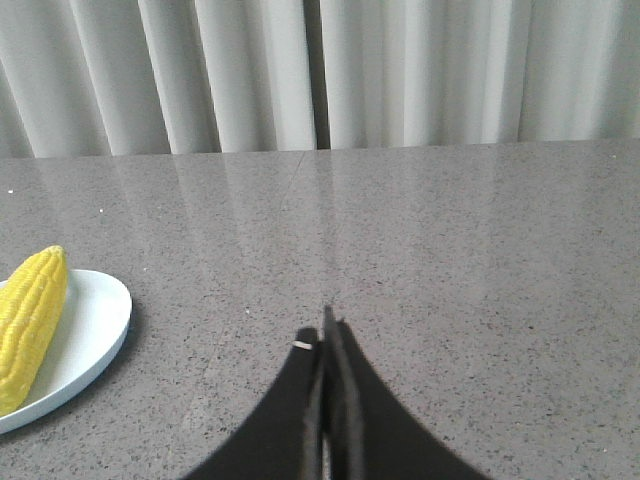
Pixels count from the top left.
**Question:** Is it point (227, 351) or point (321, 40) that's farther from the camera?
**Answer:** point (321, 40)

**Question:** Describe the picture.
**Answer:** A yellow object that looks like an ear of corn lies on a white plate at the left of a speckled gray surface, with a pale pleated backdrop behind and dark gripper fingers at the bottom.

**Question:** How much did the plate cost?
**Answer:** I can't tell the plate's price from the photo.

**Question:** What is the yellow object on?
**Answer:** The yellow object is on a white plate.

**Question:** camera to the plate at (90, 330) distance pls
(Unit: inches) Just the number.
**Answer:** 16

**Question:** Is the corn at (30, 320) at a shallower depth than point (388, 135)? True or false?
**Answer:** True.

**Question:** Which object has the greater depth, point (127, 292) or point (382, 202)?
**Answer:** point (382, 202)

